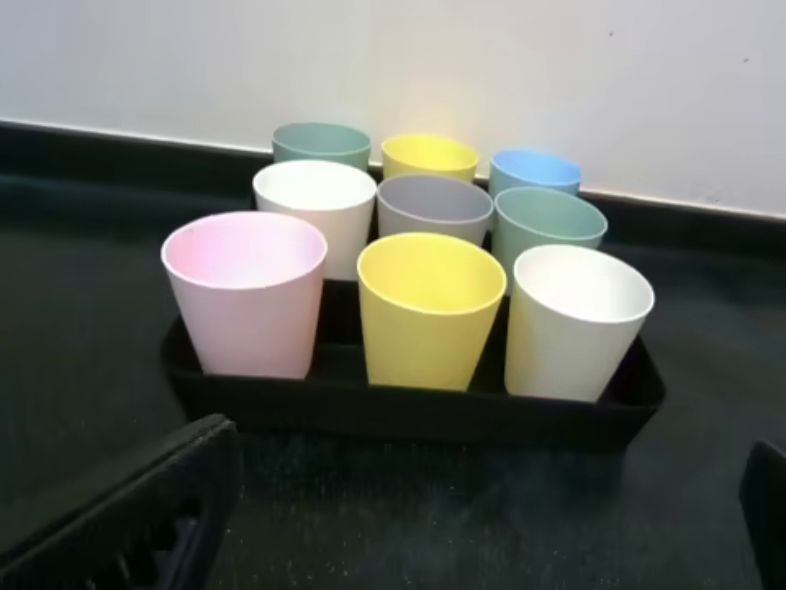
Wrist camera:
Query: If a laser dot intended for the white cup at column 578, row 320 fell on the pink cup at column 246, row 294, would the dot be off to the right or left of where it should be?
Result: left
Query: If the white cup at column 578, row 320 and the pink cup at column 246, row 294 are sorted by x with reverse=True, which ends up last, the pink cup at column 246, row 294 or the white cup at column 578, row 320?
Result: the pink cup
